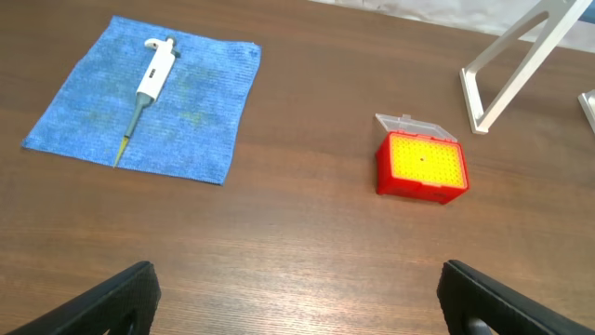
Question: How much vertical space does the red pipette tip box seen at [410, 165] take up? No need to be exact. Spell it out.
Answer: Fifty-nine millimetres.

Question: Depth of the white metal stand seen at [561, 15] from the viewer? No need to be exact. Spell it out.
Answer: Four hundred thirty millimetres.

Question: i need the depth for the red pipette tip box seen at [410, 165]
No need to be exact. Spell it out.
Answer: Four hundred fifty-six millimetres.

